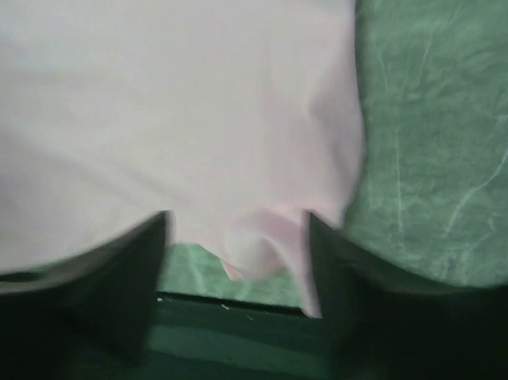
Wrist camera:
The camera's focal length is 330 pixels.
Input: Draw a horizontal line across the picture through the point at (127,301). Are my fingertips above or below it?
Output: above
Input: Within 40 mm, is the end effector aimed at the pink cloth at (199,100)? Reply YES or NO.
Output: NO
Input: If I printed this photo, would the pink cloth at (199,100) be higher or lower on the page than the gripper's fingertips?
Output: higher
